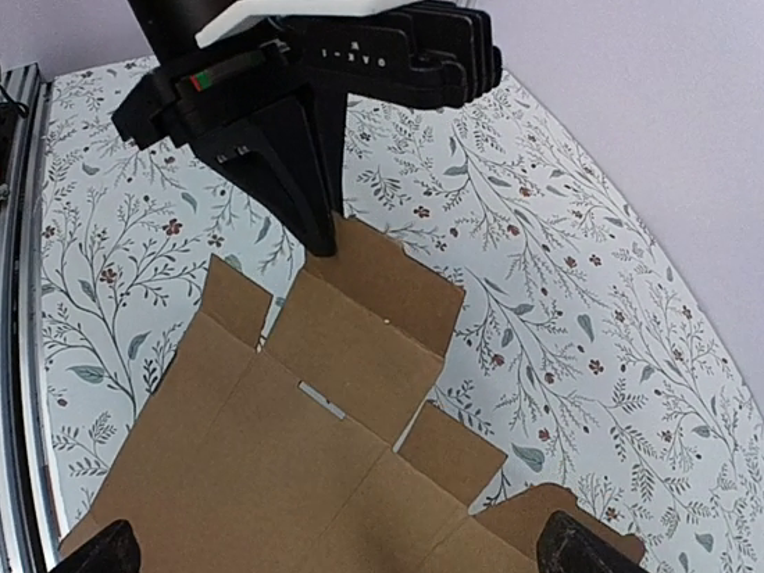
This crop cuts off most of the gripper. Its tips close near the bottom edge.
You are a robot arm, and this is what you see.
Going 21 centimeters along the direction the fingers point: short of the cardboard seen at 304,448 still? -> No
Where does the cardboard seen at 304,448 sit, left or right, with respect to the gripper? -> left
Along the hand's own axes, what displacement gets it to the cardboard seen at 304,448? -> 1.5 centimeters left, then 8.0 centimeters down, then 12.2 centimeters forward
